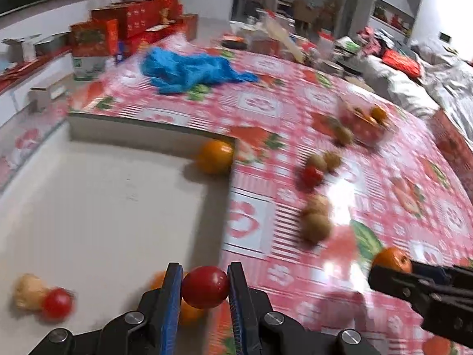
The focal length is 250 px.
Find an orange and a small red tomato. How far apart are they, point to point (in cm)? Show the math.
Orange: pixel (214, 157), depth ≈ 24.2 cm
Small red tomato: pixel (205, 286), depth ≈ 11.2 cm
Gap in the image plane ≈ 8.4 cm
Depth gap = 24.2 - 11.2 = 13.0 cm
Total distance = √(gap in the image plane² + depth gap²) = √(8.4² + 13.0²) = 15.5 cm
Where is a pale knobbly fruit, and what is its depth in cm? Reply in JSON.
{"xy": [27, 291], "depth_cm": 13.6}
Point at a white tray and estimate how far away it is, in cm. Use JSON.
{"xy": [105, 221], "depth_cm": 21.2}
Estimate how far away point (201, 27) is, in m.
3.096
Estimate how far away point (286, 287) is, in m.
0.192
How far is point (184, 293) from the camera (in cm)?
11.6
